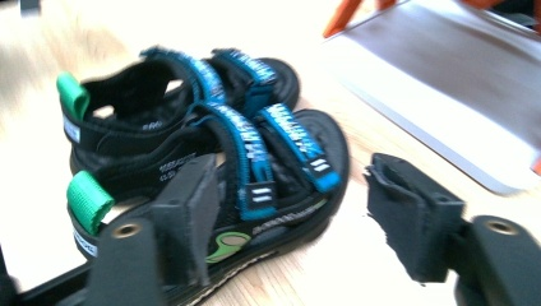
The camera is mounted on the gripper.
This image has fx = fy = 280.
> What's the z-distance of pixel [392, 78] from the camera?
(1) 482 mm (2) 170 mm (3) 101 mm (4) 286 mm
(4)
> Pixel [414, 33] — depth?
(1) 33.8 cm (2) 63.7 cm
(1)
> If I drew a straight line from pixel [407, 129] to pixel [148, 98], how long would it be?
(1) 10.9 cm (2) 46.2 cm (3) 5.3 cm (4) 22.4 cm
(4)
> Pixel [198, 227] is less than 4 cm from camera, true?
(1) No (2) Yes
(1)
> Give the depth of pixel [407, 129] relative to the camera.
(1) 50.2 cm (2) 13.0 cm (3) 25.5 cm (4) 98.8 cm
(3)
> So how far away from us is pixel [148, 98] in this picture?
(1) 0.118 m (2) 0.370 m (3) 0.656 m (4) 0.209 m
(4)
